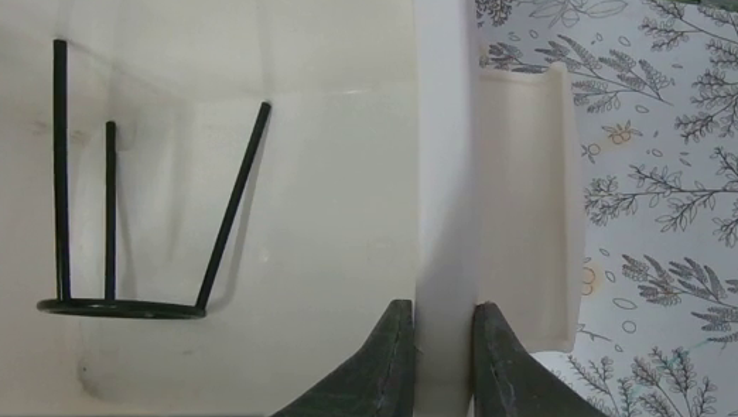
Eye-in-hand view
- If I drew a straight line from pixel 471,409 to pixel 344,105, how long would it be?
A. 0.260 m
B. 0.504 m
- A
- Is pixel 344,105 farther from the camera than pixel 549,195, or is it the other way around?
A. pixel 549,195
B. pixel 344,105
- B
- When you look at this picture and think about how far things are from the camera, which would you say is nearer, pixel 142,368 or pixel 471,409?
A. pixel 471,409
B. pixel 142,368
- A
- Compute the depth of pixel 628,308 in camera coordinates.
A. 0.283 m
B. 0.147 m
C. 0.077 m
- A
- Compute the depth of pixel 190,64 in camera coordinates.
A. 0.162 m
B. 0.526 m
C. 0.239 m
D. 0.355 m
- D
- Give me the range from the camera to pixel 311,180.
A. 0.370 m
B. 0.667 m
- A
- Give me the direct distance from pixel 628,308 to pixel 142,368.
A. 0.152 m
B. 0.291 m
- B
